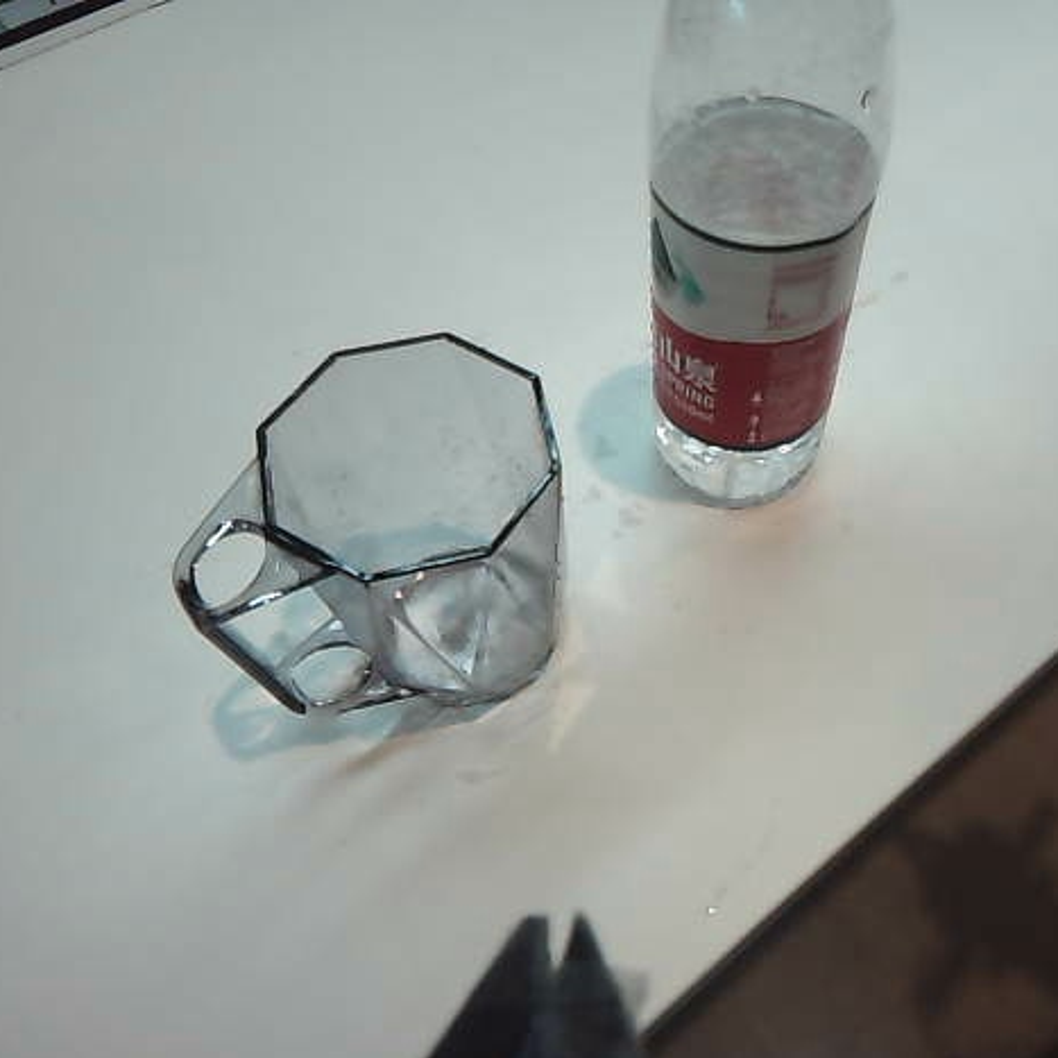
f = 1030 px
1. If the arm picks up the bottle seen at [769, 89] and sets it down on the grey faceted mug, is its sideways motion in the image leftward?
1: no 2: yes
2
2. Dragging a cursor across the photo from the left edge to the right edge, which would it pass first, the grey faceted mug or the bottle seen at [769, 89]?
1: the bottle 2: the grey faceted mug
2
